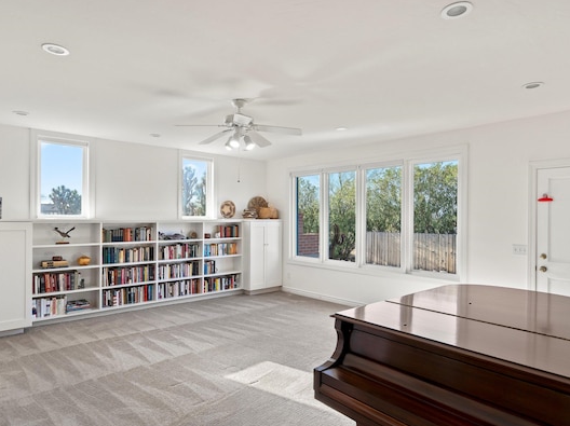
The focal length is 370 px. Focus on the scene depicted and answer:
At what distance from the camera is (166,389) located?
2.95m

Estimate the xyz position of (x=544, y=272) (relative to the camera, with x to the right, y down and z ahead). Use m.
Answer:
(2.80, 0.64, 3.98)

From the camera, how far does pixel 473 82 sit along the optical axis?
313 centimetres

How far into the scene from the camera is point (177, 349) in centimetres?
386

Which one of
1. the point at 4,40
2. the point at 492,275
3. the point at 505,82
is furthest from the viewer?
the point at 492,275

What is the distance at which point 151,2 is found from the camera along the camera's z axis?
2.03 meters

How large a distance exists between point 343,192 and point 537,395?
5066 millimetres

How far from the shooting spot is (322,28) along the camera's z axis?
2.27 meters

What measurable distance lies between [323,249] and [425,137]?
8.20ft

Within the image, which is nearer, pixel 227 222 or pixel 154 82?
pixel 154 82

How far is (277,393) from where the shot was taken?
9.56 feet

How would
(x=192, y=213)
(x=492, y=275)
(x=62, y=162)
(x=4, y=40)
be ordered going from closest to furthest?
(x=4, y=40) → (x=492, y=275) → (x=62, y=162) → (x=192, y=213)

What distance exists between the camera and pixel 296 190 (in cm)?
700

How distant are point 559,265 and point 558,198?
0.70 metres

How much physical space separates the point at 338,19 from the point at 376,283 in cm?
413

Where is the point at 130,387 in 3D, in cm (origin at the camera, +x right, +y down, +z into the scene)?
(-126, 143, 299)

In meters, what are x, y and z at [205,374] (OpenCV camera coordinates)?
(-0.70, 1.43, 3.24)

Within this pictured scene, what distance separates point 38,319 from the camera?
15.3 ft

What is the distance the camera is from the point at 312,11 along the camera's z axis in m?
2.08

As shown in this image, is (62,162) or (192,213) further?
(192,213)

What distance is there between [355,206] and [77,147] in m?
4.24

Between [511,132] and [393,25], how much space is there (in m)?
2.82
